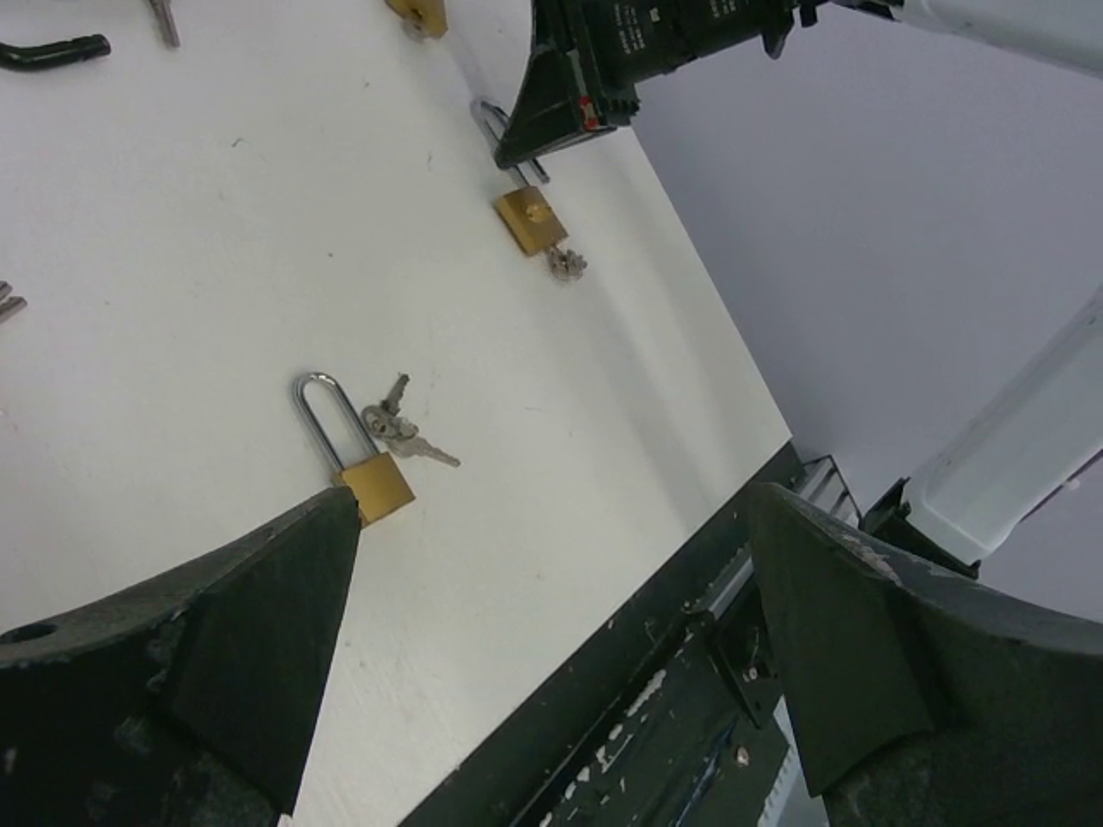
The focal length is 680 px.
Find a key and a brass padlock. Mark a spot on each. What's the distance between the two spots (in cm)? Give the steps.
Key: pixel (174, 38), depth ≈ 32.0 cm
Brass padlock: pixel (381, 490), depth ≈ 29.4 cm
Gap across the image ≈ 23.9 cm
Depth gap = 32.0 - 29.4 = 2.6 cm
Distance = √(gap across the image² + depth gap²) = √(23.9² + 2.6²) = 24.0 cm
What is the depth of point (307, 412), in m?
0.29
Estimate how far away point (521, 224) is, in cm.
46.7
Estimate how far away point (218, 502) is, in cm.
25.2
